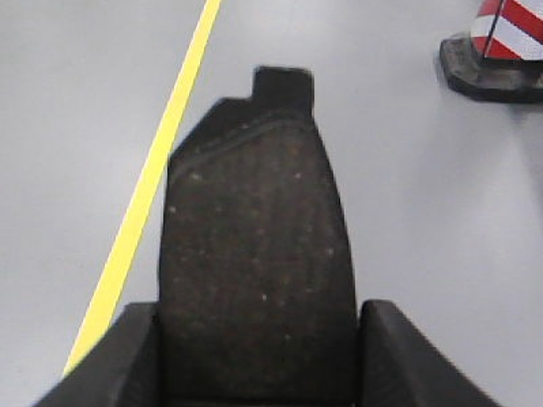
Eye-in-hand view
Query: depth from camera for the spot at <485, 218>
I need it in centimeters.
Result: 167.3
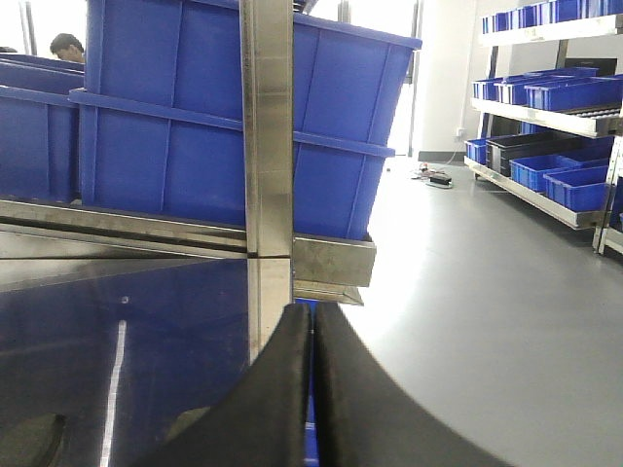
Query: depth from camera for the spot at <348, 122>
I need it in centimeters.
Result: 71.9
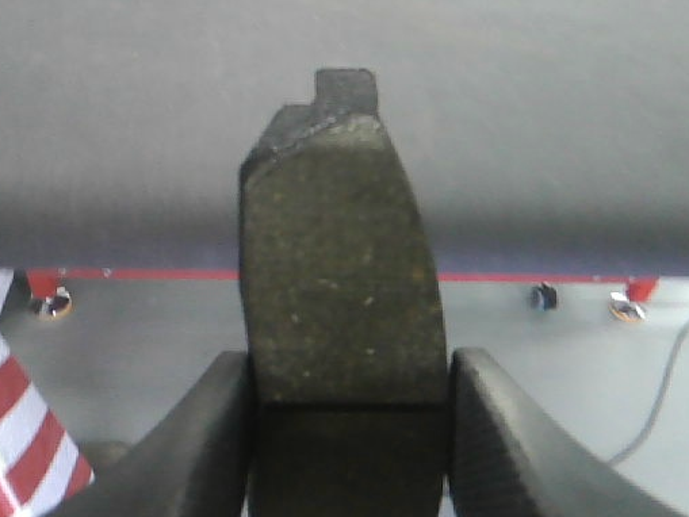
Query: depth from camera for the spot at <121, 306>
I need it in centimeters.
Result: 152.8
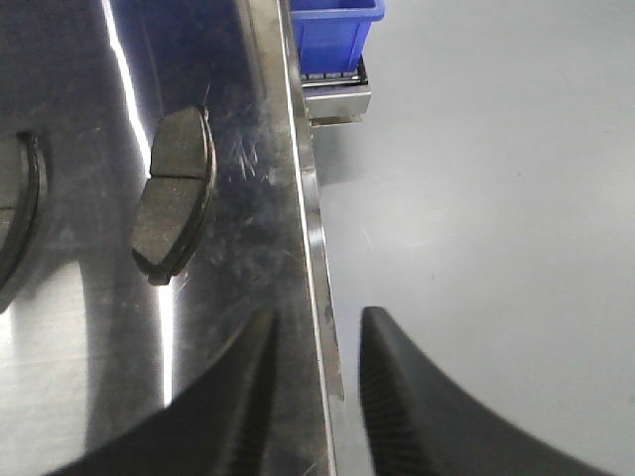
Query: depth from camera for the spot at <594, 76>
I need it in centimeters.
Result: 133.7
